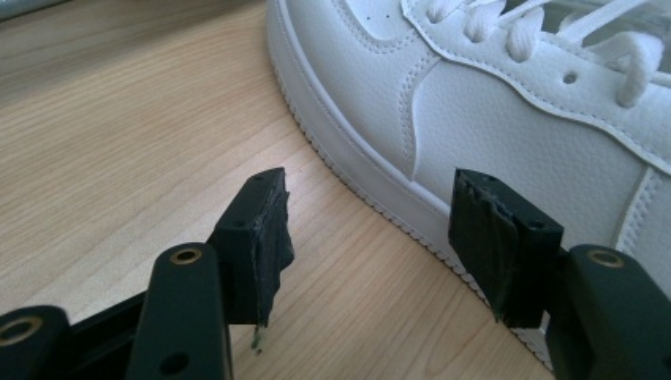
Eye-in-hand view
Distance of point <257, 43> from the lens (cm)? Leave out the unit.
18.4
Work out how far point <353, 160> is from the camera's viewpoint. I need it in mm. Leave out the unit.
149
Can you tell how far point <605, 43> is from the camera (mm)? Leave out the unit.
100
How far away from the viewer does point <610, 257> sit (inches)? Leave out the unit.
2.7
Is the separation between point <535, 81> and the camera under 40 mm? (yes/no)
no
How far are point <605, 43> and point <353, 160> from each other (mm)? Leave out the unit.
92
